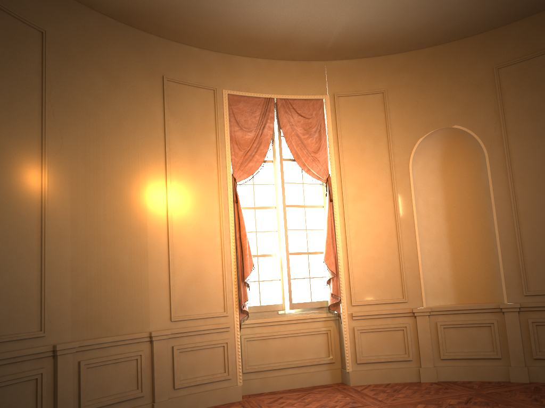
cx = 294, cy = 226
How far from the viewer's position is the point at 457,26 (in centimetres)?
577

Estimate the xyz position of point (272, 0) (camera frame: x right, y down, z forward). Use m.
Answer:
(-0.23, -2.39, 5.00)

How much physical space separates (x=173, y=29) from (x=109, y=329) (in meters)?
3.38

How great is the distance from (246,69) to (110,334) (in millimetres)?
3636

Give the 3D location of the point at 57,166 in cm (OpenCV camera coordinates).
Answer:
(-219, -55, 435)

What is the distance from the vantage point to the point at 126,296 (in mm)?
4785

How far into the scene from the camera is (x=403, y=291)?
5.92m

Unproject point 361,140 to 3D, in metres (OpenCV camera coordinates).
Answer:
(0.89, -1.13, 6.24)

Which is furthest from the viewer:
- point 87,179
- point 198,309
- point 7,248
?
point 198,309

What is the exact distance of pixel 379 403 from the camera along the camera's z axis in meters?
4.85

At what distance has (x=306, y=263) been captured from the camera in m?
6.11

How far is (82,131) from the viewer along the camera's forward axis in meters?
4.64

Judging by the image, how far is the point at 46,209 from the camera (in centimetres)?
418

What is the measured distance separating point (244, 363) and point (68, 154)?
3.07m

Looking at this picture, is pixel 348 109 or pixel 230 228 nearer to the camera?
pixel 230 228

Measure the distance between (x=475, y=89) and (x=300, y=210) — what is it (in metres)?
2.67

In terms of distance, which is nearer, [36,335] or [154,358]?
[36,335]

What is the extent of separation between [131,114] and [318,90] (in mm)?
2488

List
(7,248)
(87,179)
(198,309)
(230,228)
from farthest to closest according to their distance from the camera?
(230,228), (198,309), (87,179), (7,248)

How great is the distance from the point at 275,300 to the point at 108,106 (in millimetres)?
2975

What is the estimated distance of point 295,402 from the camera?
5150 mm

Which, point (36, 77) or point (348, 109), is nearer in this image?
point (36, 77)

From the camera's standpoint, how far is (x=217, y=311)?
17.9ft
